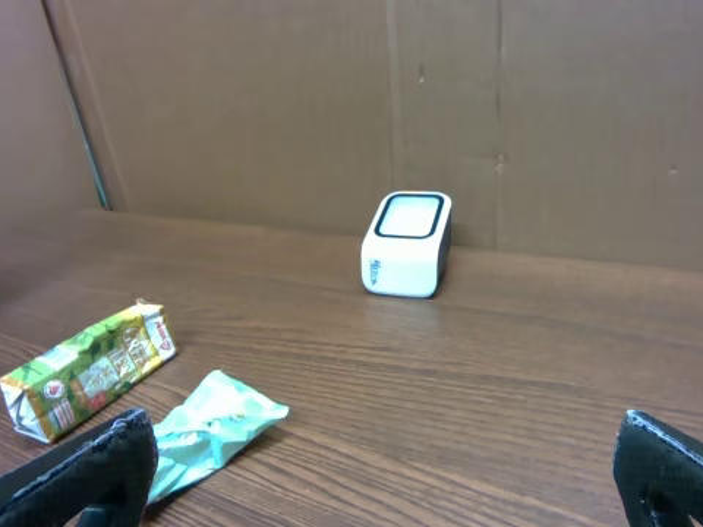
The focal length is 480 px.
Which edge should a side-to-side scan start from, right or left, if the small green packet at pixel (59, 388) is meant to come after the teal packet at pixel (205, 431)? -> Right
An arrow drawn on the photo from the small green packet at pixel (59, 388) to the teal packet at pixel (205, 431) points which way horizontally, left or right? -> Right
